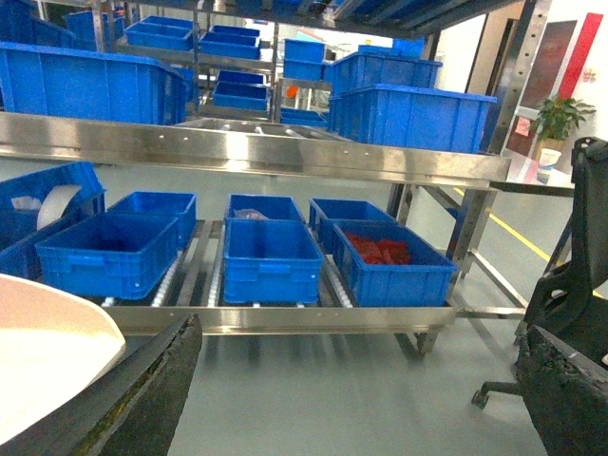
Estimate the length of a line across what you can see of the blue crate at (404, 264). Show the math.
Physical size ~ 45.1 cm
Opposite edges: (336, 264), (454, 264)
Size in the image = 454 - 336 = 118 px
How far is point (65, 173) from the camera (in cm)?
162.5
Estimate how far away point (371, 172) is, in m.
1.08
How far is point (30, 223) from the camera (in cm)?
148.6
